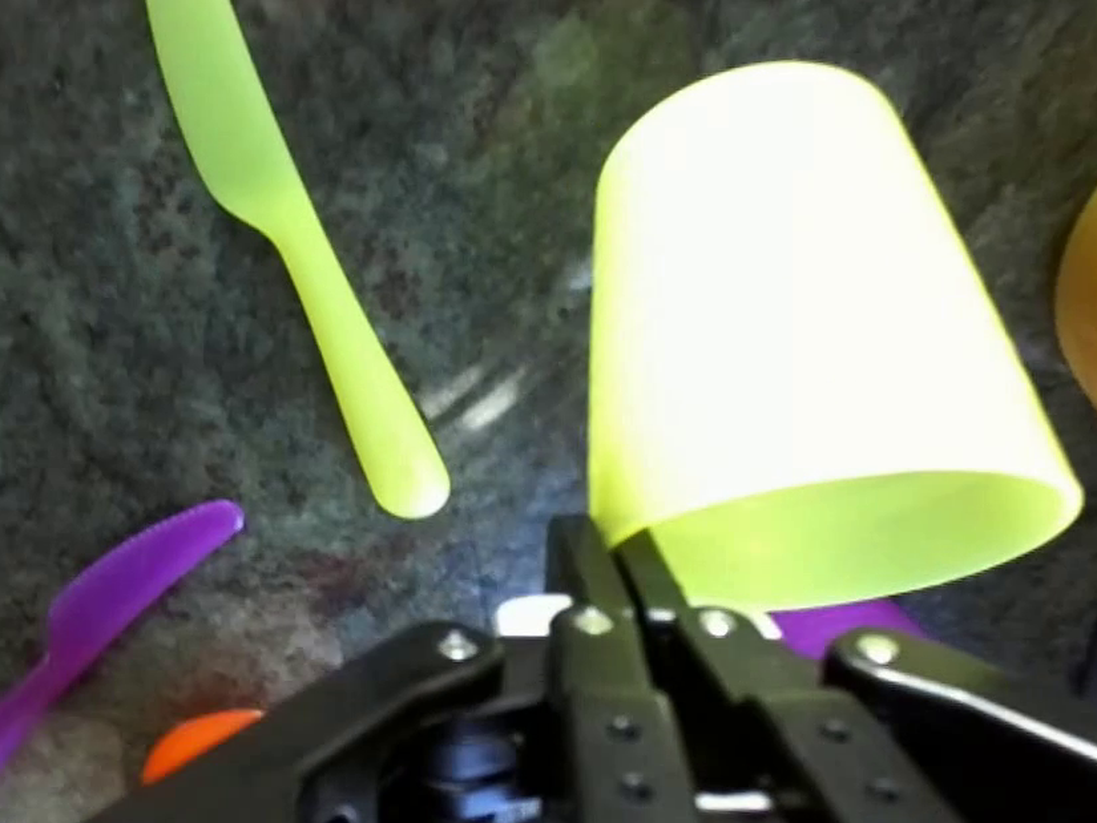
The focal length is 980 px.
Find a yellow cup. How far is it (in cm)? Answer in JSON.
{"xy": [807, 307], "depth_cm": 14.3}
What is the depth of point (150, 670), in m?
0.322
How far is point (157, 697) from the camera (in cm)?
32.9
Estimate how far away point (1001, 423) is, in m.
0.135
